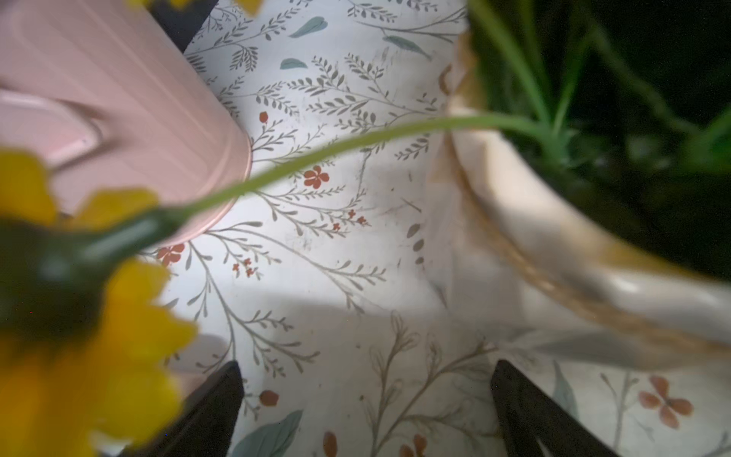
Operator: Estimate the distance from the camera to the sunflower pot @ [534, 253]. Roughly is fine.
Robot: ~4 cm
Operator: how far apart the pink cup @ [118, 98] and the sunflower pot @ [534, 253]
Roughly is fine.
Robot: ~13 cm
Operator: i need the depth for the pink cup @ [118, 98]
Roughly is fine.
Robot: ~9 cm
